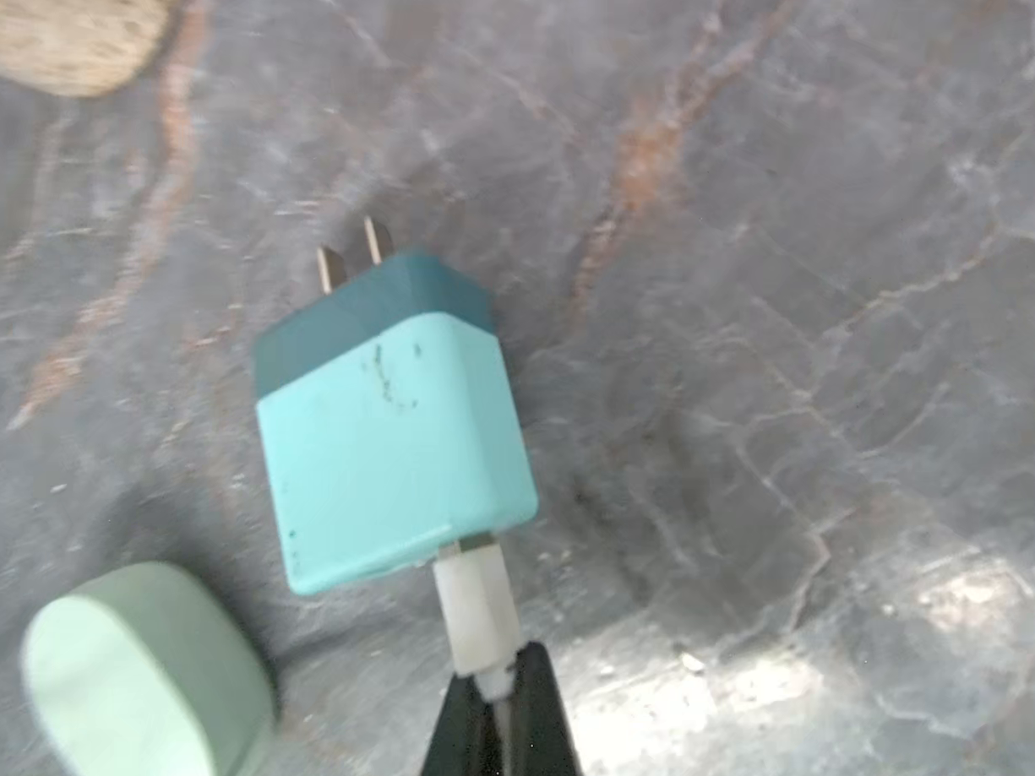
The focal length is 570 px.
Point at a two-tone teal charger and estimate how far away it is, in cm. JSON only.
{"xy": [397, 463], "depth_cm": 8.7}
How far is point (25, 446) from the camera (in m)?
0.17
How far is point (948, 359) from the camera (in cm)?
10.7
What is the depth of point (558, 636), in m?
0.13
